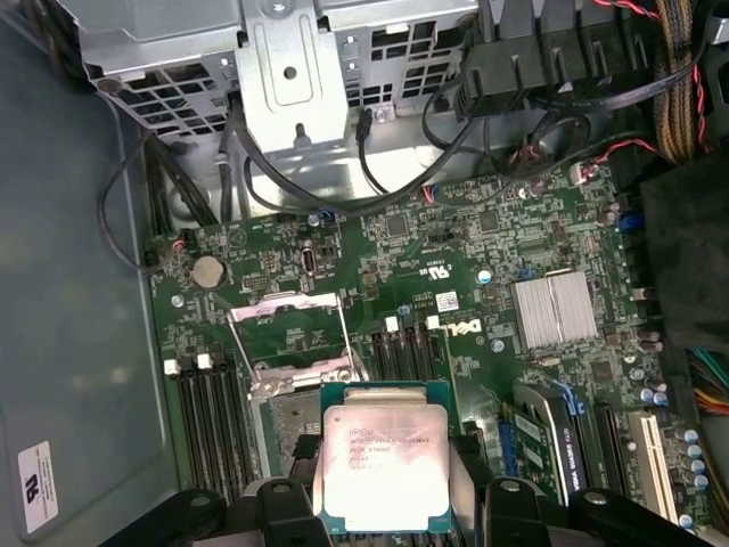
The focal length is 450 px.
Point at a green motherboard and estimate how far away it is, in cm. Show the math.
Position in the image: (401, 293)
Edge pixels: (167, 386), (645, 346)
Size in pixels = √((645 - 167)² + (386 - 346)²) = 480 px
True size ≈ 30.1 cm
Distance = focal length · true size / size in pixels = 450 · 30.1 / 480 = 28.2 cm
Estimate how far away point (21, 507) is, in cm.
16.4
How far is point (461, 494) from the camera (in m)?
0.127
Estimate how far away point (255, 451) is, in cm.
28.0
